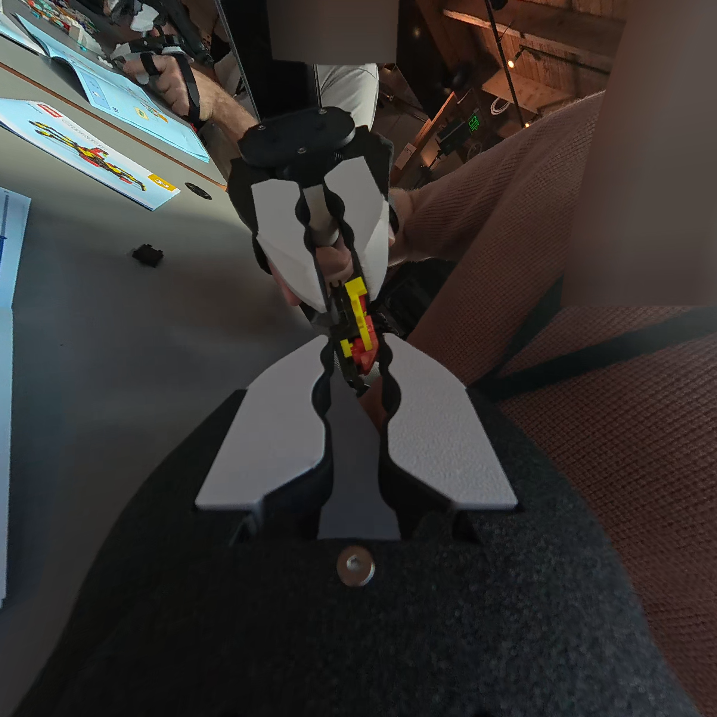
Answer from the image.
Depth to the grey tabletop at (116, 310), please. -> 7.3 inches
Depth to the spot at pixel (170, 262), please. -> 10.2 inches
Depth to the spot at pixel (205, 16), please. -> 144.0 inches
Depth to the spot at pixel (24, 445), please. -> 4.5 inches
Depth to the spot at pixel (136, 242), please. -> 9.7 inches
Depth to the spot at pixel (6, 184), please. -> 8.0 inches
